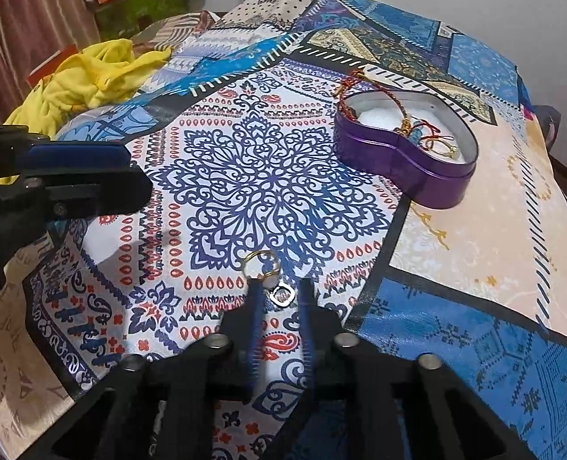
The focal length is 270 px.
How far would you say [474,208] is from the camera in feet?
0.477

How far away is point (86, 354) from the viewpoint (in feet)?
0.279

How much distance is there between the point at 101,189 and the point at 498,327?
0.179 m

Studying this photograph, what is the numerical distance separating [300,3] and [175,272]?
580 millimetres

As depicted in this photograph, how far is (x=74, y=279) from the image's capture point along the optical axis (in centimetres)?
9.9

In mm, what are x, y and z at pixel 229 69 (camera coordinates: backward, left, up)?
(-239, 53, 162)

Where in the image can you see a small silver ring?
(282, 294)

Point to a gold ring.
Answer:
(259, 266)

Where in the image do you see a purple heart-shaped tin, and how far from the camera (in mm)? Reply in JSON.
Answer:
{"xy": [409, 150], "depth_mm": 140}

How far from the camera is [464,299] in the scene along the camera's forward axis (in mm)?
108

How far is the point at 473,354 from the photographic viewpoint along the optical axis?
0.300 ft

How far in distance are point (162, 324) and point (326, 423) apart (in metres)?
0.079

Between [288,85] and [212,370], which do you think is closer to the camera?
[212,370]

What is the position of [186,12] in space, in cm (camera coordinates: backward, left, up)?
(-124.7, 60.9, 138.7)

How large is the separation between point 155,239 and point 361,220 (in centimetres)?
10.6

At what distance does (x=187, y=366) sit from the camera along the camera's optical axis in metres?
0.067

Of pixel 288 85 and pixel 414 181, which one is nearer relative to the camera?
pixel 414 181

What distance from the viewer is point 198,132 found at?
0.179m

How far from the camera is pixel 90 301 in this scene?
3.86 inches

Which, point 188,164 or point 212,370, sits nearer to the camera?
point 212,370
